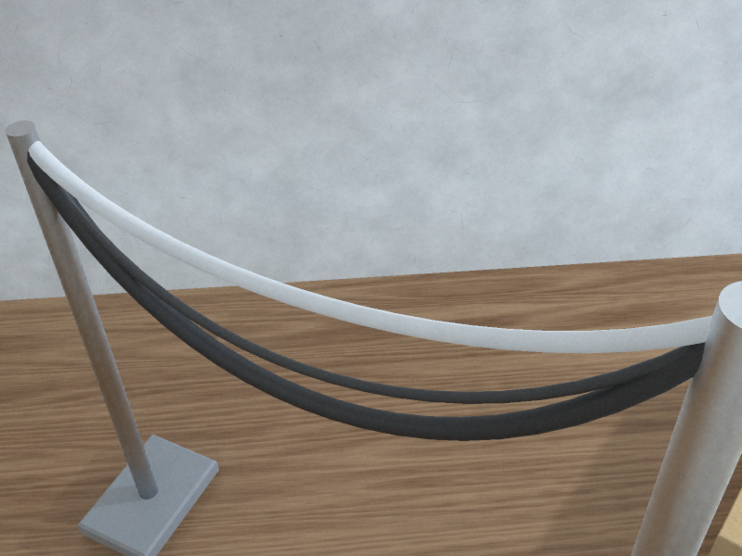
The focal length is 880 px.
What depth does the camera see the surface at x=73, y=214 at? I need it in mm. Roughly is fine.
453 mm.

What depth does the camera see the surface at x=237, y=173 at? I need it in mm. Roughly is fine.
947 mm.

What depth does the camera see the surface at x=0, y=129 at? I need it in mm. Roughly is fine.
890 mm.

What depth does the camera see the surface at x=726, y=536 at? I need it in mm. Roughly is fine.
557 mm.

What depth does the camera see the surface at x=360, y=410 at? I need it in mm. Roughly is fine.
453 mm.

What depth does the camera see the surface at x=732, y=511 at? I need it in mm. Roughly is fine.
570 mm.

